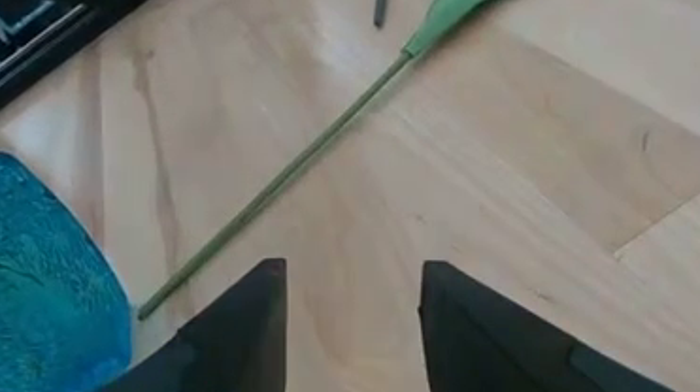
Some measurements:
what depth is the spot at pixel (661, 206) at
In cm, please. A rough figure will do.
About 19 cm

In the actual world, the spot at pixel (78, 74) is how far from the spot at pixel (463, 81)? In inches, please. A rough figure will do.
About 17 in

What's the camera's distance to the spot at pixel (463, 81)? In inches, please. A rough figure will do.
About 11 in

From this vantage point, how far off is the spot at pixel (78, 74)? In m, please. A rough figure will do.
About 0.56 m

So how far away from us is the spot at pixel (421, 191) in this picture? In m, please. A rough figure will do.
About 0.24 m

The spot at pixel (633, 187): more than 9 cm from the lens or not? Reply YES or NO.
YES

